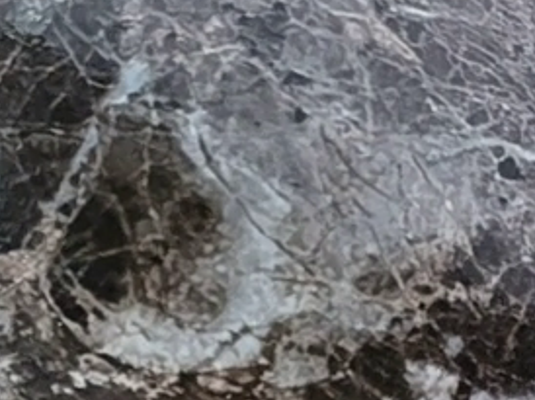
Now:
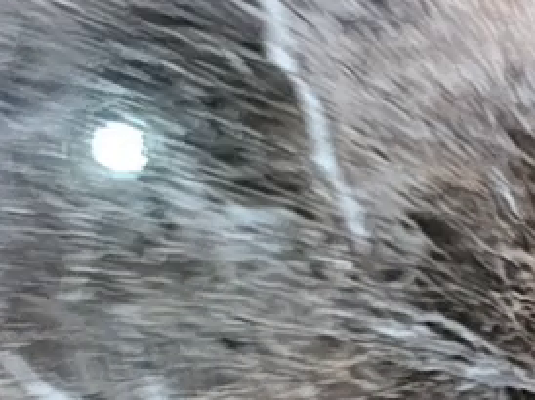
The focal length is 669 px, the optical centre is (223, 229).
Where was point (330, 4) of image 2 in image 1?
out of view
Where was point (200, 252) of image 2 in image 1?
out of view
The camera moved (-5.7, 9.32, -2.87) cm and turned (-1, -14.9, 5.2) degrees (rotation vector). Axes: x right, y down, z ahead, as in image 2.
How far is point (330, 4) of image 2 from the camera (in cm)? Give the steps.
In image 1: out of view, so can't triangulate
Estimated depth ≈ 14.0 cm
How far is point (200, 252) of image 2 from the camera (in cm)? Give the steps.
In image 1: out of view, so can't triangulate
Estimated depth ≈ 14.3 cm
